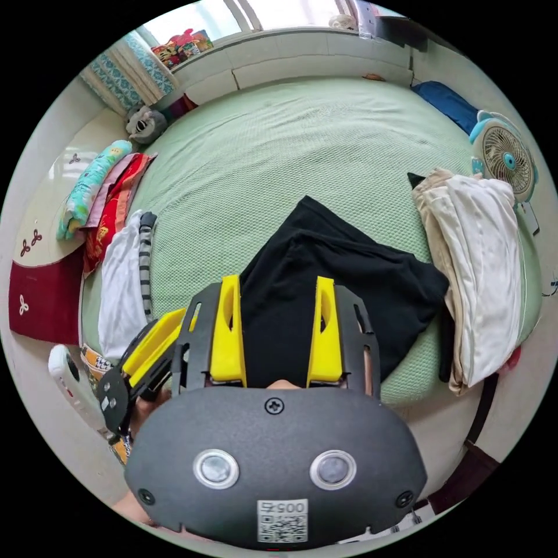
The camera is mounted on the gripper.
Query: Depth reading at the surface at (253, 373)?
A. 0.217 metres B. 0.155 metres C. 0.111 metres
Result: A. 0.217 metres
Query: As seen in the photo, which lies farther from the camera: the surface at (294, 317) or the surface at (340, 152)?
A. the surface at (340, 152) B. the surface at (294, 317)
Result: A. the surface at (340, 152)
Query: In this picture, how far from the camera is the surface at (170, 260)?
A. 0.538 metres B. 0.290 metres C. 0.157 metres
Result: B. 0.290 metres
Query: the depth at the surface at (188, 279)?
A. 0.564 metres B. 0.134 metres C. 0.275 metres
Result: C. 0.275 metres
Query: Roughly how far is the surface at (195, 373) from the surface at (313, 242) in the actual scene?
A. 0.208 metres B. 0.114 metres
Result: A. 0.208 metres
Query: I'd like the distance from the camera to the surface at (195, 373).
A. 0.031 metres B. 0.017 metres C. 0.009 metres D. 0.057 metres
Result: D. 0.057 metres
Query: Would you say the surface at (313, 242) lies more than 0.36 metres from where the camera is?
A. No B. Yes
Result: A. No
